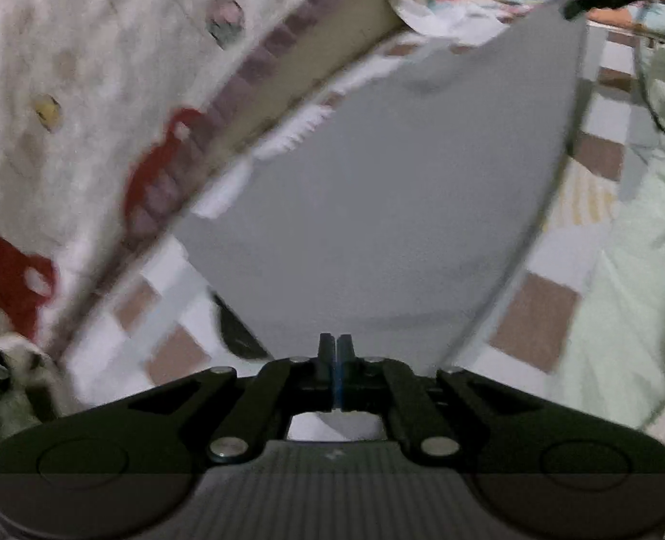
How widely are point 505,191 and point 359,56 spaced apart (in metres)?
0.468

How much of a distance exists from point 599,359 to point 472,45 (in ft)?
1.802

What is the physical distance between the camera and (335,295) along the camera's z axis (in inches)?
11.92

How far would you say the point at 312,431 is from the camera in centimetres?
23.7

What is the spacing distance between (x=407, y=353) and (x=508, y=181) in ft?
0.628

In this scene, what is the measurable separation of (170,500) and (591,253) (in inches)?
11.97

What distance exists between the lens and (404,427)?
68mm

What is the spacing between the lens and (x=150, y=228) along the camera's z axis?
1.564 ft

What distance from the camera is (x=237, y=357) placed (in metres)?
0.308

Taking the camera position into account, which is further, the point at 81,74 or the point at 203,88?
the point at 203,88

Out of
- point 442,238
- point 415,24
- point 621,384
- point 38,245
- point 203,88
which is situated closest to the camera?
point 621,384

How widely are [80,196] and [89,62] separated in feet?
0.590

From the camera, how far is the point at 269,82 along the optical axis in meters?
0.511

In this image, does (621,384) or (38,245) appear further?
(38,245)

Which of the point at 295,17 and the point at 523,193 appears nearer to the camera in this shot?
the point at 523,193

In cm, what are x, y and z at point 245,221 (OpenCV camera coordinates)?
(-10.1, -5.7, 41.2)

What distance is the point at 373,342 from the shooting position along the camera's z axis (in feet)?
0.871

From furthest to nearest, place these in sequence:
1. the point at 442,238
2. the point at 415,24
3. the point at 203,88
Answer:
the point at 415,24, the point at 203,88, the point at 442,238

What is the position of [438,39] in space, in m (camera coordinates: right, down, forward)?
(0.201, -0.433, 0.556)

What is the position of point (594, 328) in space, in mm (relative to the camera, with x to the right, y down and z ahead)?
(184, 42, 202)

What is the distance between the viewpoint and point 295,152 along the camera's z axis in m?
0.463

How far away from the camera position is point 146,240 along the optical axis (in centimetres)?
47.9

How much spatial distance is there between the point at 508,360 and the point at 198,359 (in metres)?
0.270
